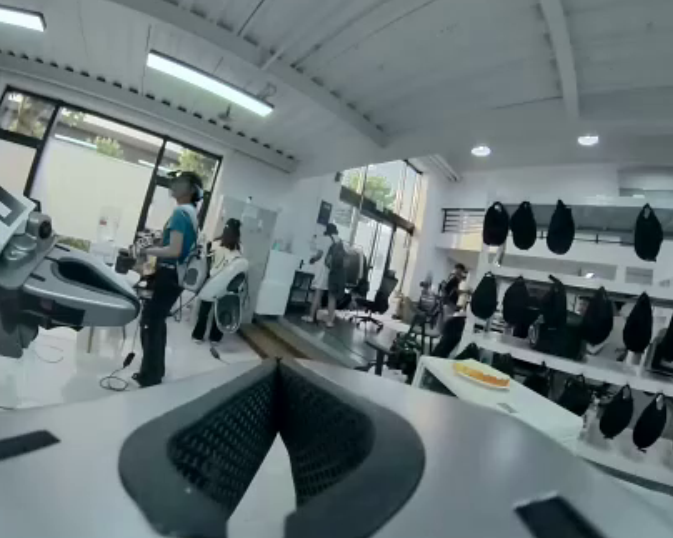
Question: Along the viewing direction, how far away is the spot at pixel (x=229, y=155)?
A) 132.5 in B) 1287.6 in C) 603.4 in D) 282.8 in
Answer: A)

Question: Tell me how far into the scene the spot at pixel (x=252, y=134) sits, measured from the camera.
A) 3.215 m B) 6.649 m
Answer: A)

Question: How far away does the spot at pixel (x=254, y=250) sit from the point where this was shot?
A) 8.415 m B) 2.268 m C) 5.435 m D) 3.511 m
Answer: D)

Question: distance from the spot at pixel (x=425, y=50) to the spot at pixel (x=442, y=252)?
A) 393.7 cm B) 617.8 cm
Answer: B)

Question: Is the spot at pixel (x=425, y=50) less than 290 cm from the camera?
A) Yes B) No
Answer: A)

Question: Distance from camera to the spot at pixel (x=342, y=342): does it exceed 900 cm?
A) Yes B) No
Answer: B)

